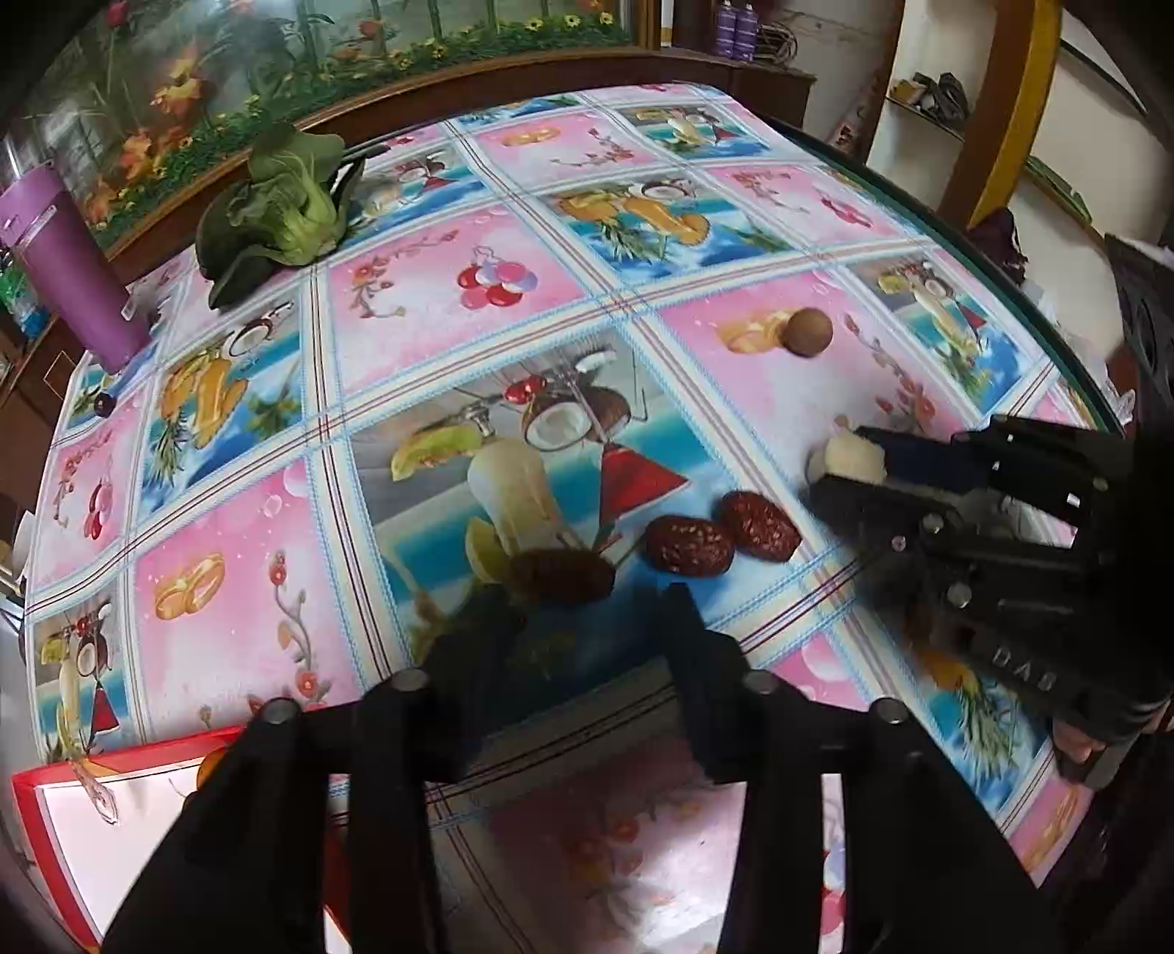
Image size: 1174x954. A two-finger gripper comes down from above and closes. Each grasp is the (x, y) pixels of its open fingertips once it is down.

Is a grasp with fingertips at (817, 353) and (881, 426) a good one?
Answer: No

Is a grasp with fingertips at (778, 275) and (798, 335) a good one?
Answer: No

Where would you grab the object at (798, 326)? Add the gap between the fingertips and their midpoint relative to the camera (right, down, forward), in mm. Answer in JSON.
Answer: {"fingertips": [[770, 361], [837, 327]], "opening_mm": 55, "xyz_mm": [104, -65, 184]}

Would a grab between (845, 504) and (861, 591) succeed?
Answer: No

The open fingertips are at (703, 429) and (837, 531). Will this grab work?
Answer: No

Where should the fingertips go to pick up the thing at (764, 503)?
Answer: [[704, 476], [739, 608]]

